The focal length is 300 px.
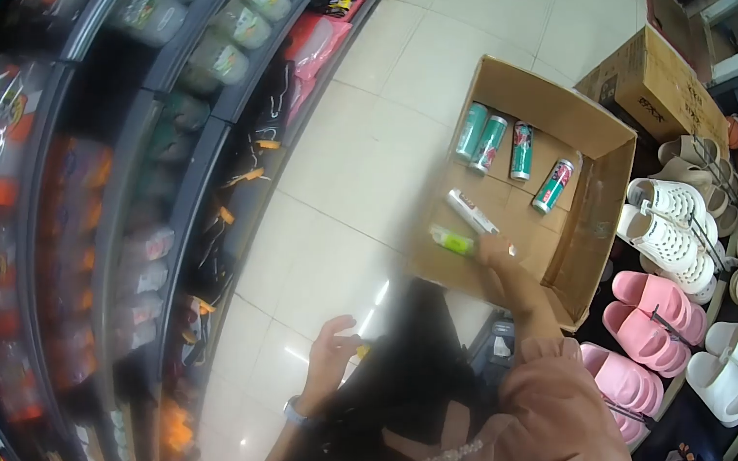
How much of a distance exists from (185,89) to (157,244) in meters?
0.52

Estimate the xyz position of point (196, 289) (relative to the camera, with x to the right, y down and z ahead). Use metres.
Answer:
(-0.796, 0.265, 1.201)

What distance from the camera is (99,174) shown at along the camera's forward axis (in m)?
0.55

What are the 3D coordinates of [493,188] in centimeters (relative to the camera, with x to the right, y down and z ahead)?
(35.2, -12.1, 79.0)

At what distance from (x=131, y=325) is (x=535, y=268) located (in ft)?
4.58

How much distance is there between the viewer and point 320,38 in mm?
1066

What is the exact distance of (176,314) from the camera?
109.8 centimetres

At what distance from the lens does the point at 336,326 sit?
1.480 ft

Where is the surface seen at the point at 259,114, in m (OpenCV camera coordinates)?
(-0.442, -0.476, 1.092)

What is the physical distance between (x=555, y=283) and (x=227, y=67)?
1155mm

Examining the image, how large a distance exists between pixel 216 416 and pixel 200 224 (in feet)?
4.15

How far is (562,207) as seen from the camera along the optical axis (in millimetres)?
747

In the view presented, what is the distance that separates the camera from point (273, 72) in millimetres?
1050

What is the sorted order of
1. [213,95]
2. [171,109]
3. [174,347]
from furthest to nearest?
[174,347], [213,95], [171,109]

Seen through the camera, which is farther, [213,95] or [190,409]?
[190,409]

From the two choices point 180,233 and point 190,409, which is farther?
point 190,409

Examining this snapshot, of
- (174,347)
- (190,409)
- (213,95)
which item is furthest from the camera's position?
(190,409)

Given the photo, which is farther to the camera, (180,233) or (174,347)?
(174,347)

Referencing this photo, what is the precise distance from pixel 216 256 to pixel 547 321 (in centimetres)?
130.3

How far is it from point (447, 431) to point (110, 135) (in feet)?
3.08

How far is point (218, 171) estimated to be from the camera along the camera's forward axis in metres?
1.08

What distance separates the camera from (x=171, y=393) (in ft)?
3.80

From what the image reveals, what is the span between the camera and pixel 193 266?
45.74 inches
